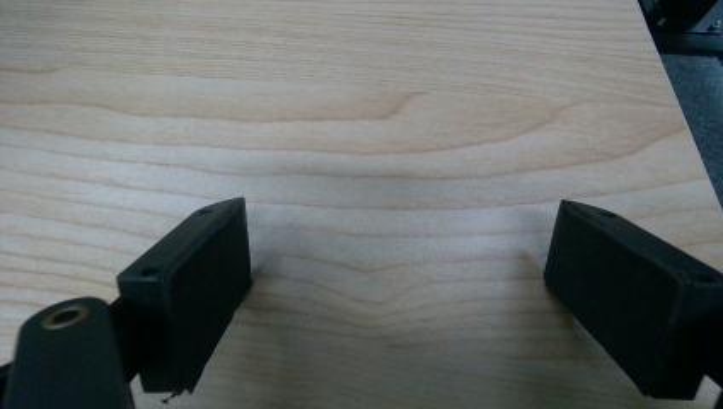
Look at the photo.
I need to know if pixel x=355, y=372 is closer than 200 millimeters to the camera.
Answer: yes
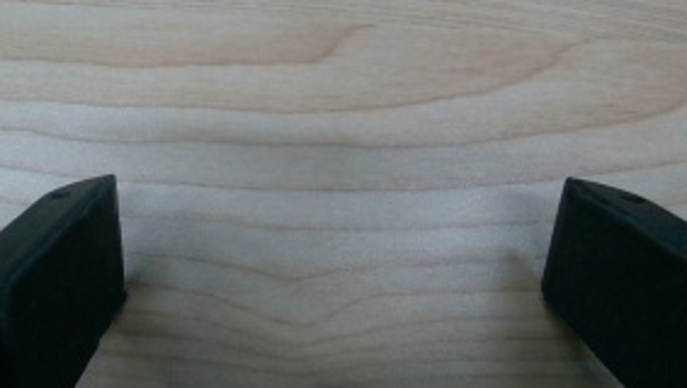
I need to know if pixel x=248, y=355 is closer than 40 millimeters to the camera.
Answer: no
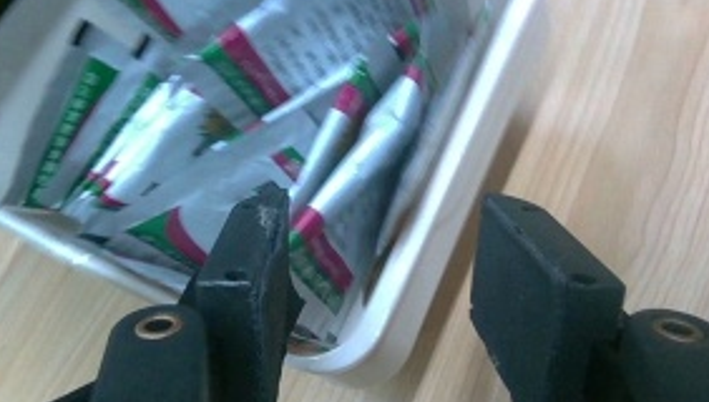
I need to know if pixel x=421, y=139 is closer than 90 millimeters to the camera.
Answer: no
